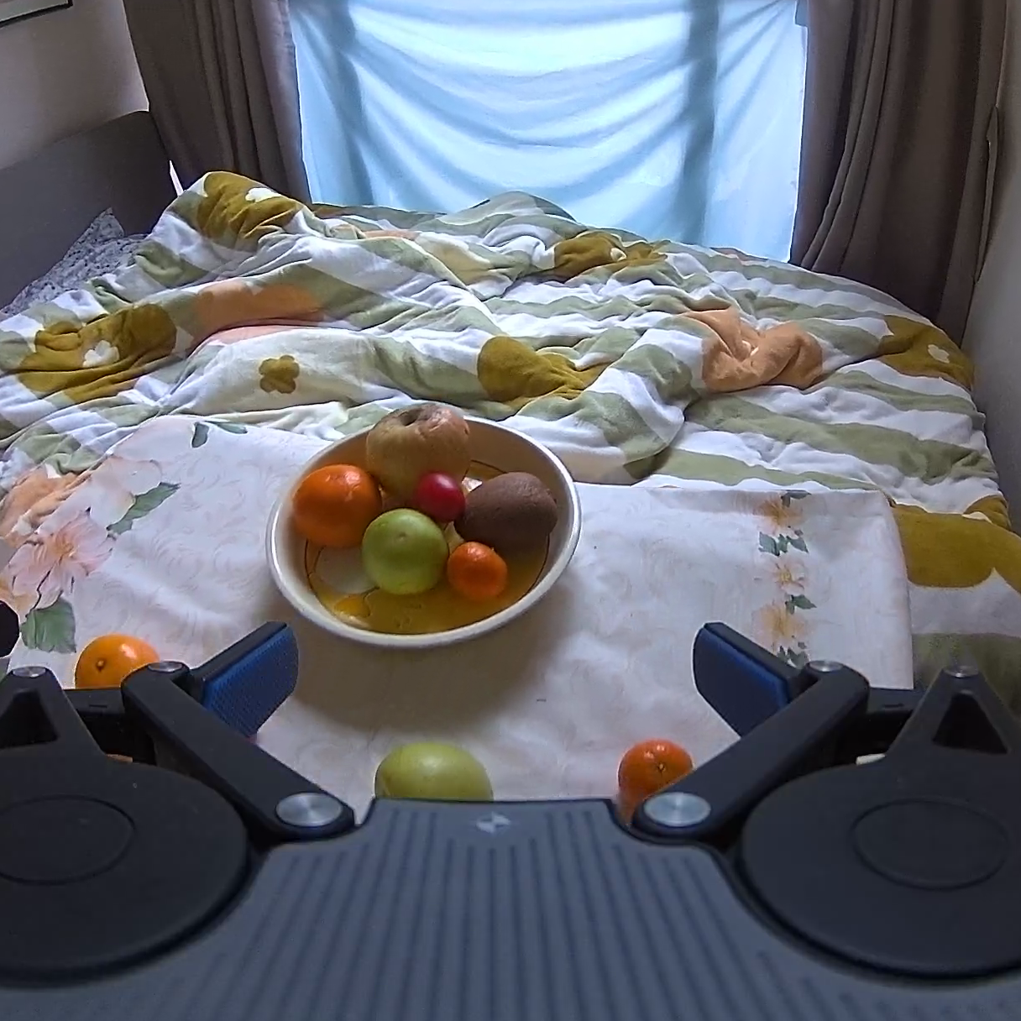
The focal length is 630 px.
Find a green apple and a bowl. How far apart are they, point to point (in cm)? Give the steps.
Green apple: pixel (405, 549), depth ≈ 35.1 cm
Bowl: pixel (498, 447), depth ≈ 45.0 cm
Difference across the image ≈ 8.3 cm
Depth difference = 45.0 - 35.1 = 9.9 cm
Straight-line distance = √(difference across the image² + depth difference²) = √(8.3² + 9.9²) = 12.9 cm
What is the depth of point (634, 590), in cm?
37.8
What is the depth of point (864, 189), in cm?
105.8
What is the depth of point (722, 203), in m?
1.363
